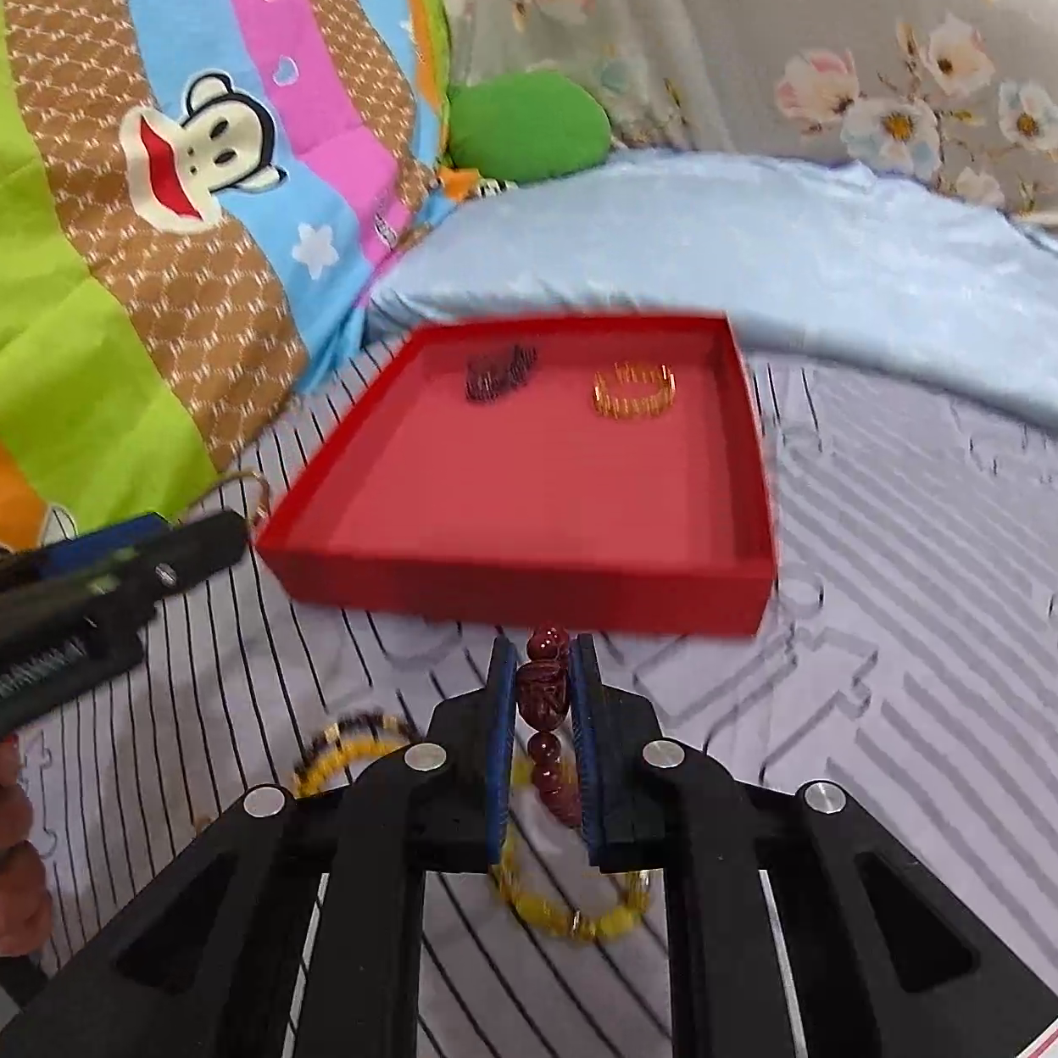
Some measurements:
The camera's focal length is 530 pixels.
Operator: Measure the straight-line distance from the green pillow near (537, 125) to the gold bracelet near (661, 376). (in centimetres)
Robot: about 81 cm
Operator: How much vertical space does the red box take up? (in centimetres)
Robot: about 5 cm
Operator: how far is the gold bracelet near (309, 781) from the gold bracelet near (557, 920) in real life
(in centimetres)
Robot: about 12 cm
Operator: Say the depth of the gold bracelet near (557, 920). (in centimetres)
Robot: about 15 cm
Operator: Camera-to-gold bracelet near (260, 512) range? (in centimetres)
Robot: about 33 cm
